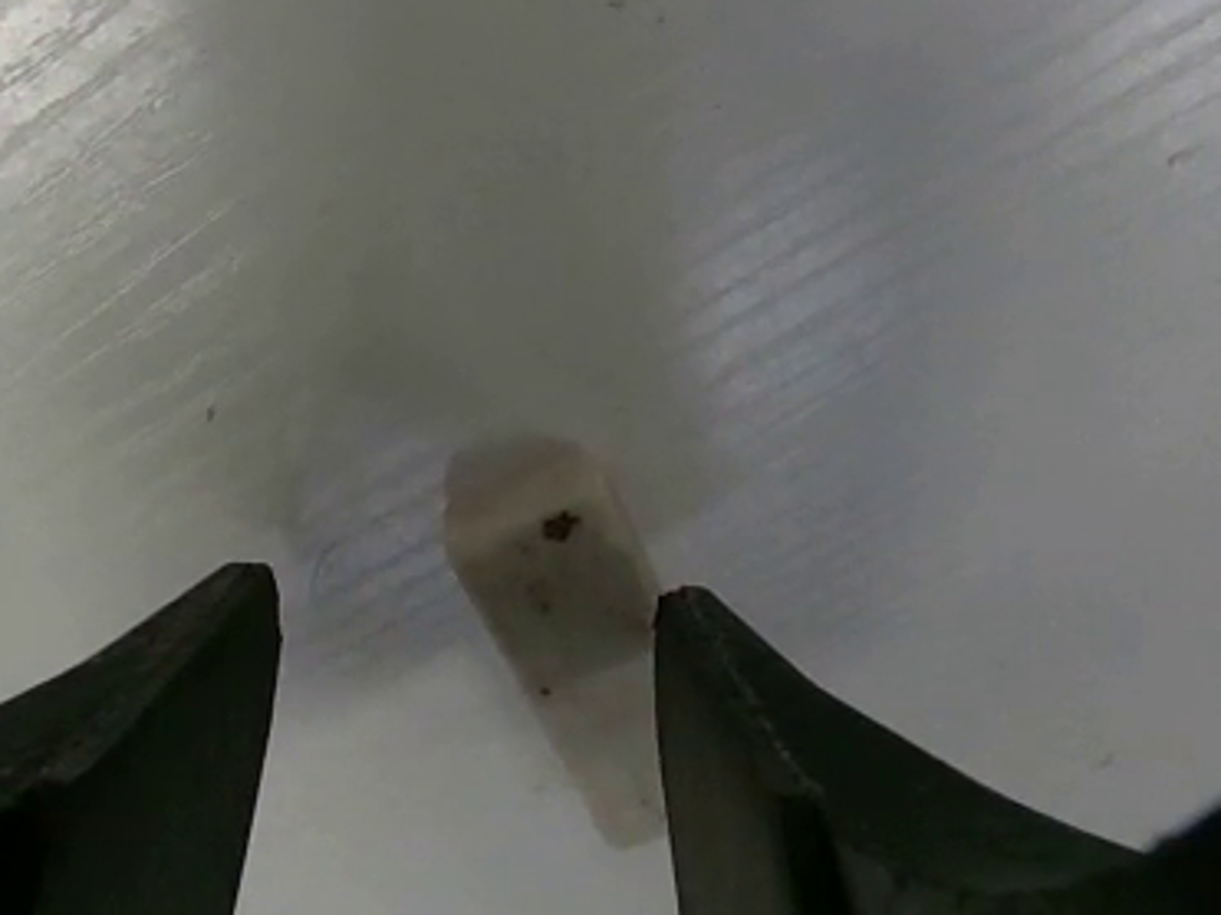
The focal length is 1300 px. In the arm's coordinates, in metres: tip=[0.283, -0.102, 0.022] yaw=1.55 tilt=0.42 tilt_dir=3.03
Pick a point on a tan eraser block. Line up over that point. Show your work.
Tan eraser block: pixel (544, 544)
Going straight down, the gripper lands at: (457, 586)
Error right in the picture ≈ 0.010 m
Error up in the picture ≈ 0.006 m
Picture right, in the arm's axes = (cos(yaw), sin(yaw)) = (cos(1.55), sin(1.55)) = (0.021, 1.000)
Picture up, in the arm's axes = (-sin(yaw), cos(yaw)) = (-1.000, 0.021)
Move = error right × picture right + error up × picture up = 0.010 × (0.021, 1.000) + 0.006 × (-1.000, 0.021) = (-0.006, 0.010) m
Target = tip + move = (0.283, -0.102) + (-0.006, 0.010) = (0.277, -0.092) m
Length of the move = √((-0.006)² + 0.010²) = 0.012 m
Lined up already (within 0.02 m)? 0.012 < 0.02, so yes
